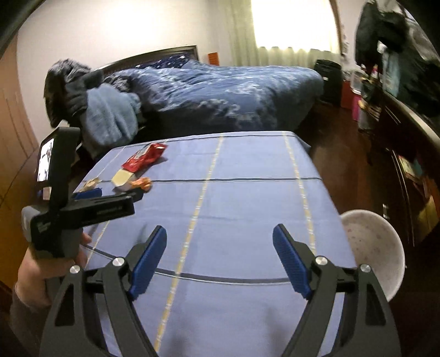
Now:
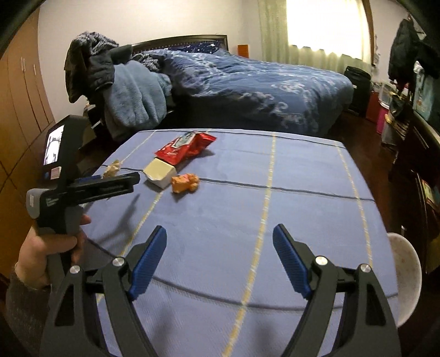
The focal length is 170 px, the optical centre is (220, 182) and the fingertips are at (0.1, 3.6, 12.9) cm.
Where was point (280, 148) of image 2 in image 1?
[227, 146]
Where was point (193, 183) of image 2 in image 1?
[146, 184]
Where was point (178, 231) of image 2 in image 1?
[135, 223]
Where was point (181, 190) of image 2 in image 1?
[138, 191]
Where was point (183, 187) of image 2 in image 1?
[140, 189]
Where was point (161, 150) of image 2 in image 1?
[126, 162]
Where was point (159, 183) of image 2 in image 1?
[122, 188]
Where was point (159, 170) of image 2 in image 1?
[122, 178]
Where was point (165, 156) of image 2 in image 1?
[128, 167]
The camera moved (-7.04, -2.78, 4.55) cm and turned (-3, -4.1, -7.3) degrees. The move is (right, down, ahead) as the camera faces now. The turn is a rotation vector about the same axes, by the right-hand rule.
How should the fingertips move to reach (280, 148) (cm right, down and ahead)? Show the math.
In image 1: (227, 146)
Lens distortion: too large to triangulate
Depth by eye: about 32.2 cm
Right of the camera: about 12.2 cm
Down from the camera: about -6.9 cm
From the fingertips = (right, down, depth) - fingertips = (12.2, -6.9, 32.2) - (0.1, 3.6, 12.9) = (12.1, -10.5, 19.3) cm
Is that point where the fingertips would close? no
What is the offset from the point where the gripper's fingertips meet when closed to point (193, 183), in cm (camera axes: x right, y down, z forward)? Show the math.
In image 1: (146, 184)
Lens distortion: too large to triangulate
Depth by eye: about 24.9 cm
Right of the camera = (x - centre x) * depth / focal length = (193 - 220) * 24.9 / 170 = -4.0 cm
Down from the camera = (y - centre y) * depth / focal length = (183 - 182) * 24.9 / 170 = 0.1 cm
From the fingertips = (right, down, depth) - fingertips = (-4.0, 0.1, 24.9) - (0.1, 3.6, 12.9) = (-4.1, -3.5, 12.0) cm
Is that point where the fingertips would close? no
